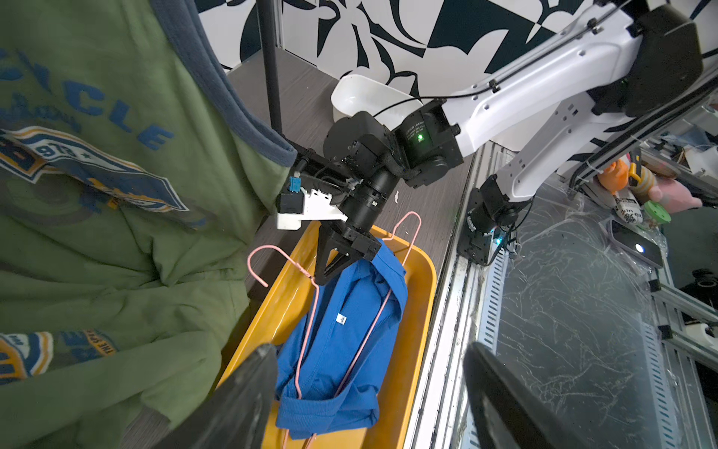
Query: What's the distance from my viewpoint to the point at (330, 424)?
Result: 36.6 cm
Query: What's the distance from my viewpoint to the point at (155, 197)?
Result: 27.8 cm
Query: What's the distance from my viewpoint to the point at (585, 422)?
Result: 45.2 cm
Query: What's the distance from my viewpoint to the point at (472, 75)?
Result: 67.7 cm
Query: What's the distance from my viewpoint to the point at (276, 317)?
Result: 41.7 cm
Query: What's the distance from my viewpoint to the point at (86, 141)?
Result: 20.9 cm
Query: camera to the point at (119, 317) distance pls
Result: 31.8 cm
